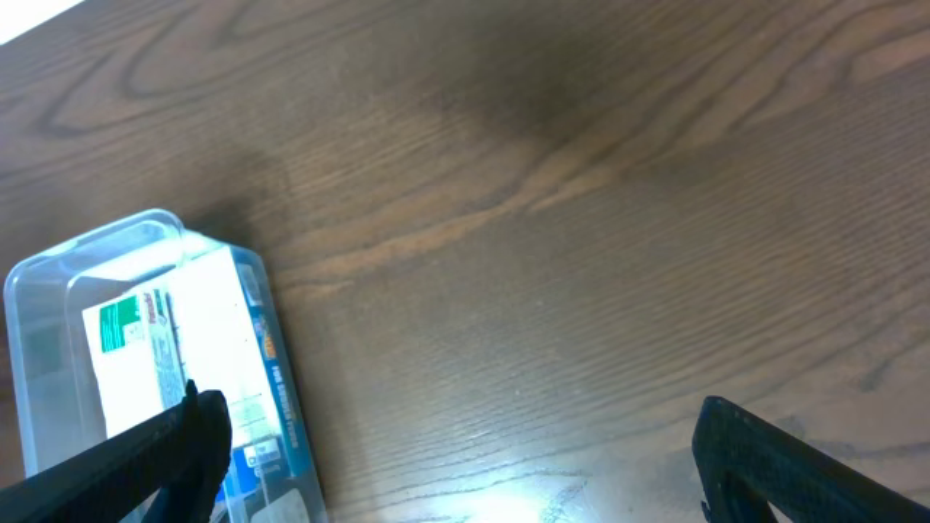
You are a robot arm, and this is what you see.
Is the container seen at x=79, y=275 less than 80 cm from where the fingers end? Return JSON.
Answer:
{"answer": true}
